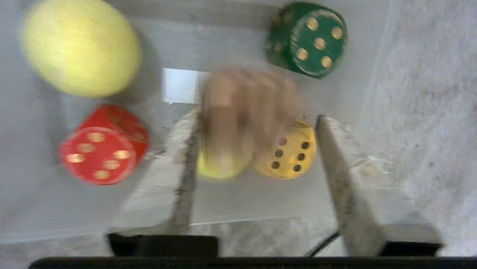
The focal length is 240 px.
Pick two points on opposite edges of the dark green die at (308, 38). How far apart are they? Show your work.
True size ≈ 7.0 cm
Endpoints: (270, 26), (344, 50)
Apparent size = √((344 - 270)² + (50 - 26)²) = 78 px
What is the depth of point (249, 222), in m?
0.315
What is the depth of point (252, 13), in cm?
22.3
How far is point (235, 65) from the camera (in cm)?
23.8
